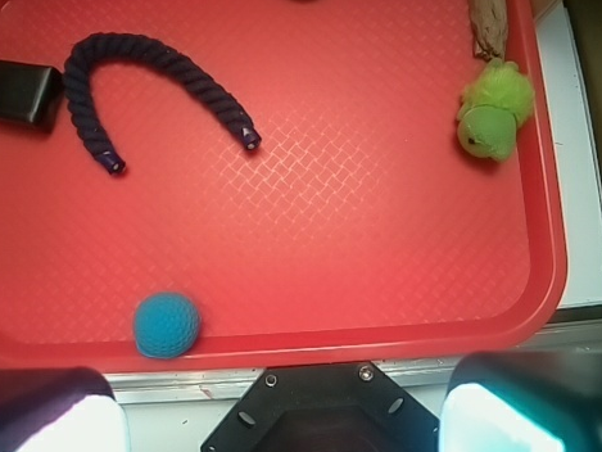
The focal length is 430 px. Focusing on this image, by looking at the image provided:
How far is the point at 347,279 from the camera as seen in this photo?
0.923 ft

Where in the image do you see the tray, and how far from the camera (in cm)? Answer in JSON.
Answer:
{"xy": [393, 261], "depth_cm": 28.5}

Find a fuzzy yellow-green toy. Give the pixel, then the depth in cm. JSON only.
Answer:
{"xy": [494, 111], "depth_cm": 27.7}

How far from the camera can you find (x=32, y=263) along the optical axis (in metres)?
0.270

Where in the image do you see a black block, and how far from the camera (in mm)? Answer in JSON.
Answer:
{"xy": [18, 95], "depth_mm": 266}

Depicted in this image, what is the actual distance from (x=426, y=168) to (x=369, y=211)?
5.0 cm

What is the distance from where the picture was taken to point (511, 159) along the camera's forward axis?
0.978 feet

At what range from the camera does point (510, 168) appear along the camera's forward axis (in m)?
0.298

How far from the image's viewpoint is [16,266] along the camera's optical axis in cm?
26.9

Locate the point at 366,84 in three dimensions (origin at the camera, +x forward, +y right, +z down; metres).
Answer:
(0.297, 0.045, -0.098)

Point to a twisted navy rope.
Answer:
(170, 59)

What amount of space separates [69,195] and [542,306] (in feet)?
1.051

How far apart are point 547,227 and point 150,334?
0.261 metres

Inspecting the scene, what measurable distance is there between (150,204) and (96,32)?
0.127 meters

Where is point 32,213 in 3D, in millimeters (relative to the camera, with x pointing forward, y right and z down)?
(273, -183, -9)

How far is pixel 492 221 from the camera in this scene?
0.962ft

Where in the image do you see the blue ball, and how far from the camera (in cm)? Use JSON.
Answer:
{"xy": [164, 324], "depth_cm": 24.6}

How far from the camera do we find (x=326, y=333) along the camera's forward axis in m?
0.273

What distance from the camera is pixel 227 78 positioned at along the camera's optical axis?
291 mm
